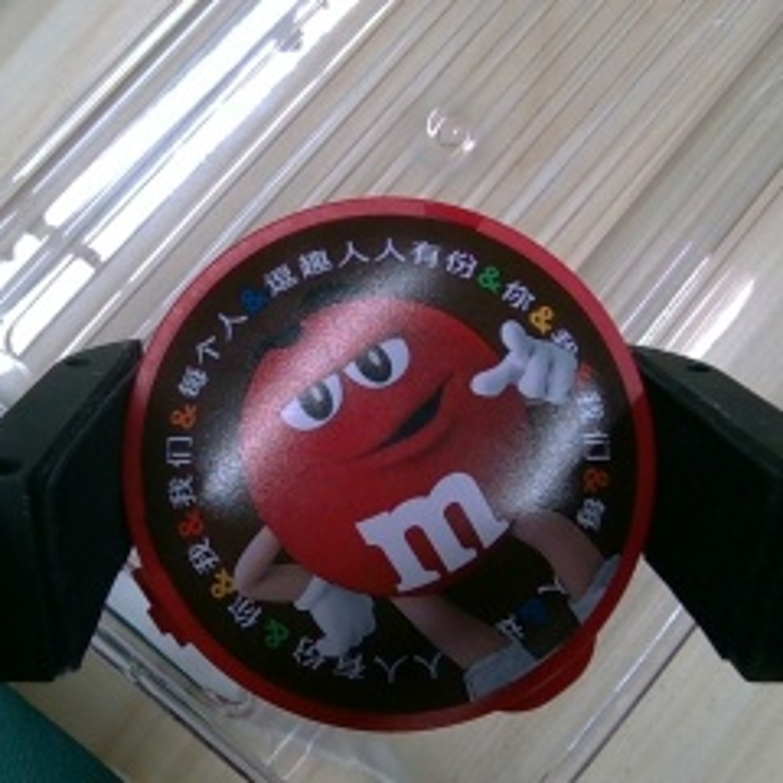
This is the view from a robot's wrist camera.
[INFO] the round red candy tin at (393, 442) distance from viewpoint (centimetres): 8.0
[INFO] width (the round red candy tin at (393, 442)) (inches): 2.4
